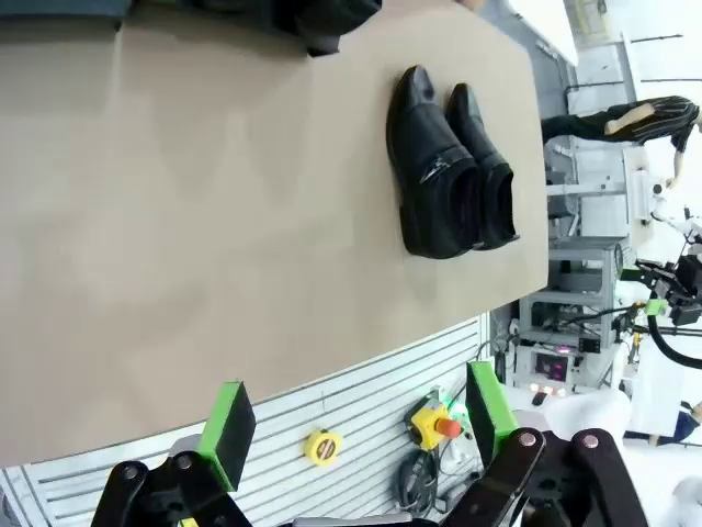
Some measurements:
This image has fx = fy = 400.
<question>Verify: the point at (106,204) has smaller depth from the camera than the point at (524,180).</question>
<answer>yes</answer>
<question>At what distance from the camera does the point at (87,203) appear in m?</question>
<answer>The point at (87,203) lies at roughly 0.288 metres from the camera.</answer>
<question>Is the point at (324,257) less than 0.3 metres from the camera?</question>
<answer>no</answer>
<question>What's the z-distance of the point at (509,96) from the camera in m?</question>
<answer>Relative to the camera, the point at (509,96) sits at a depth of 0.750 metres.</answer>
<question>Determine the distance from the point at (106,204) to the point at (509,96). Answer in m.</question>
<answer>A string stretched from the point at (106,204) to the point at (509,96) would measure 0.775 metres.</answer>
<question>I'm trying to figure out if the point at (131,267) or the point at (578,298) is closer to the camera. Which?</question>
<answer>Of the point at (131,267) and the point at (578,298), the camera is closer to the point at (131,267).</answer>
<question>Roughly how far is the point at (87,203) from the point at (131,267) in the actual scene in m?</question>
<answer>Measured point to point, the point at (87,203) and the point at (131,267) are 0.070 metres apart.</answer>
